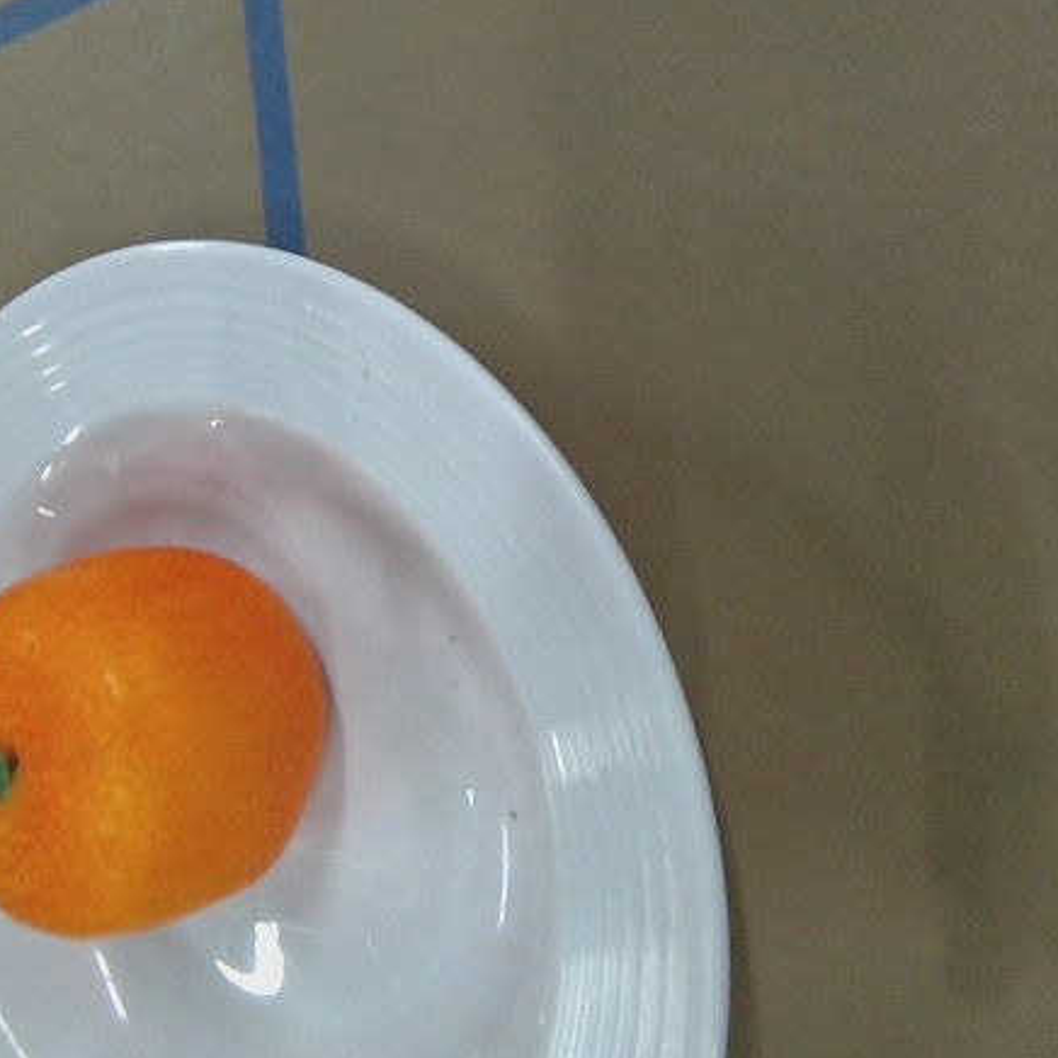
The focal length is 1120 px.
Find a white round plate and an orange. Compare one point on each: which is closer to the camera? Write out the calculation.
White round plate: at (493, 886), depth ≈ 20.9 cm
Orange: at (127, 736), depth ≈ 18.9 cm
Compare the depths: 18.9 < 20.9
Closer to the camera: orange
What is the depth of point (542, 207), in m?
0.208
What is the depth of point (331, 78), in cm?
23.2
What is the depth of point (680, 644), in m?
0.198
